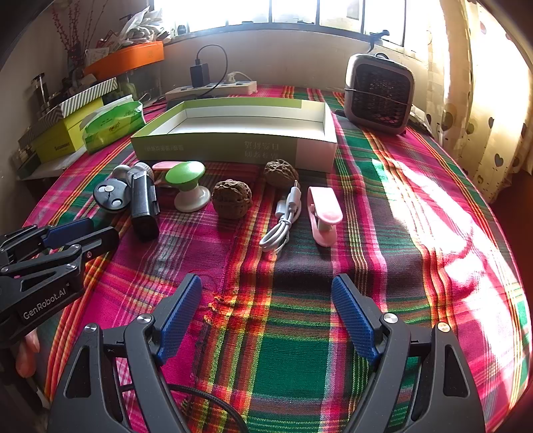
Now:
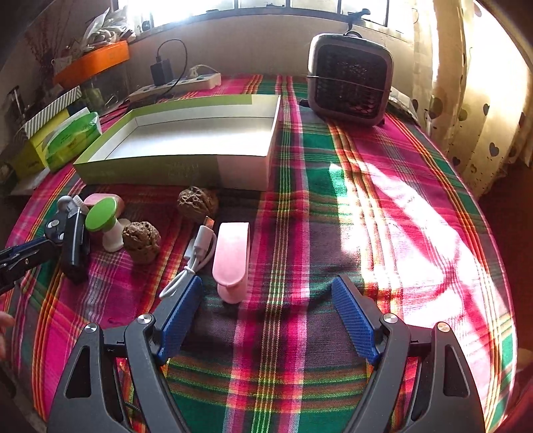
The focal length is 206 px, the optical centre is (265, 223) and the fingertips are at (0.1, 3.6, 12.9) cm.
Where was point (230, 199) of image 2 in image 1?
[302, 176]
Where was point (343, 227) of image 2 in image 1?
[390, 202]
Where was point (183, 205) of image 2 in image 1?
[273, 172]
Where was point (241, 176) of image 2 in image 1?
[313, 158]
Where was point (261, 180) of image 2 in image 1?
[328, 162]
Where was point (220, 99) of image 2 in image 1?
[273, 101]
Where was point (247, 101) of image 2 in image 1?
[296, 105]
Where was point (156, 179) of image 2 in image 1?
[228, 156]
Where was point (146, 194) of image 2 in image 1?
[218, 168]
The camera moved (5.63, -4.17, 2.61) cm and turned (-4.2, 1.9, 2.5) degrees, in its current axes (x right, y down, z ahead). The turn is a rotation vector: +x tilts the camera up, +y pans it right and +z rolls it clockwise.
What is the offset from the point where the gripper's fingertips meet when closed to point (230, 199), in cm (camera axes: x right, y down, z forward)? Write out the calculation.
In image 1: (302, 176)
Lens distortion: small
Corrected for the turn = (302, 176) rotated by (4.2, -1.9, -2.5) degrees = (293, 159)
Disparity in x = 293 - 230 = 63 px
Pixels from centre = 293 - 265 = 28 px
Depth = (focal length × move right - pixels from centre × move ahead) / disparity = (206 × 5.63 - 28 × 2.61) / 63 = (1159.78 - 73.08) / 63 = 1086.7 / 63 = 17.2 cm
Right of the camera = (x - centre x) × depth / focal length = (230 - 265) × 17.2 / 206 = -2.9 cm
Down from the camera = (y - centre y) × depth / focal length = (199 - 223) × 17.2 / 206 = -2.0 cm
Offset = (right, down, depth) - fingertips = (-2.9, -2.0, 17.2) - (0.1, 3.6, 12.9) = (-3.0, -5.6, 4.3) cm
If I closed now, would that point be between the fingertips? no
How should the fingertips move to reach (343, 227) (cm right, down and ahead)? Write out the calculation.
In image 1: (390, 202)
Lens distortion: too large to triangulate
Depth by eye ≈ 14.7 cm
Right of the camera ≈ 5.9 cm
Down from the camera ≈ 0.3 cm
Offset = (right, down, depth) - fingertips = (5.9, 0.3, 14.7) - (0.1, 3.6, 12.9) = (5.8, -3.3, 1.8) cm
If I closed now, would that point be between the fingertips? no
